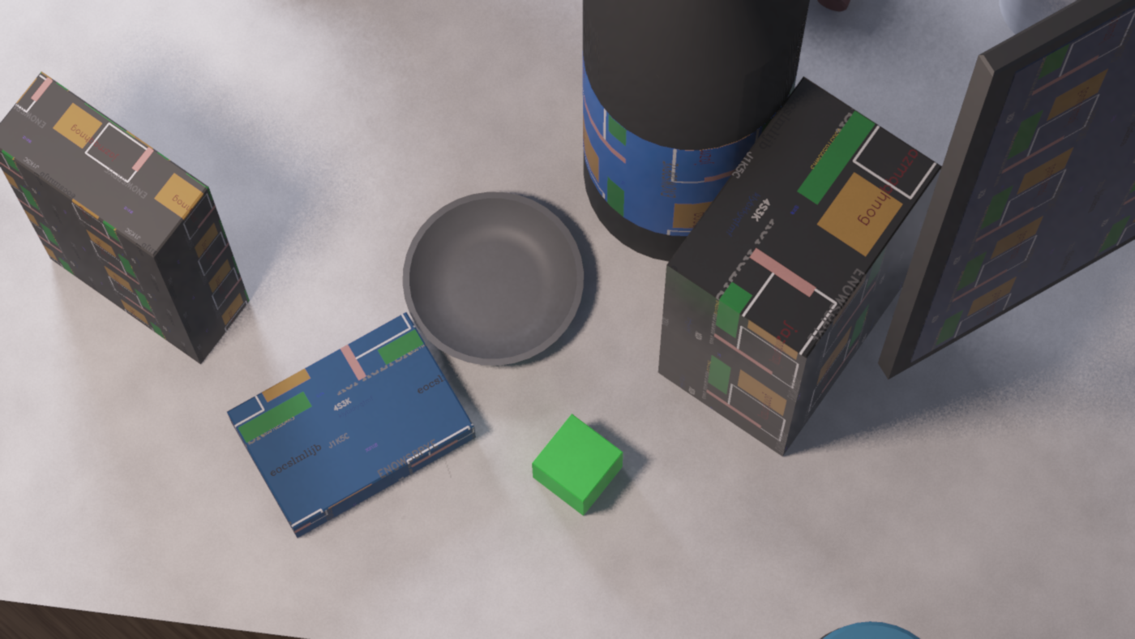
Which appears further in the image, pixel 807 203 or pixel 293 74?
pixel 293 74

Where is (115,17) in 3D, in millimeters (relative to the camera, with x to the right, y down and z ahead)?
(-207, -138, 1490)

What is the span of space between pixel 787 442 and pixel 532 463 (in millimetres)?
111

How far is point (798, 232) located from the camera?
1.29m

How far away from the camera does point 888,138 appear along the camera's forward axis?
129.6 cm

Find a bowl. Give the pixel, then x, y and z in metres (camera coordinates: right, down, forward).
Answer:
(493,278), at (-0.033, -0.018, 1.451)

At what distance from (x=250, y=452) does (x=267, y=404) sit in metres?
0.02

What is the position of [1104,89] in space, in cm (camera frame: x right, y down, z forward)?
(17.4, -7.4, 105.3)

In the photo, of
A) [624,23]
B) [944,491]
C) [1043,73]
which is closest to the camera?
[1043,73]

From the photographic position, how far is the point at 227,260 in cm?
138.2

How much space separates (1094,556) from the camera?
55.86 inches

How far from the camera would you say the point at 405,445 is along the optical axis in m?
1.41

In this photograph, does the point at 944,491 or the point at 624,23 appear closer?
the point at 624,23

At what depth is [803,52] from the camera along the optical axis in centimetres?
148.3

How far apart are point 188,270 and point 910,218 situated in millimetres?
296

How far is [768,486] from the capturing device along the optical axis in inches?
56.23

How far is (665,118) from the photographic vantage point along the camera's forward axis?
1.28 m

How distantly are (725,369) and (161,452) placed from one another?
0.845ft
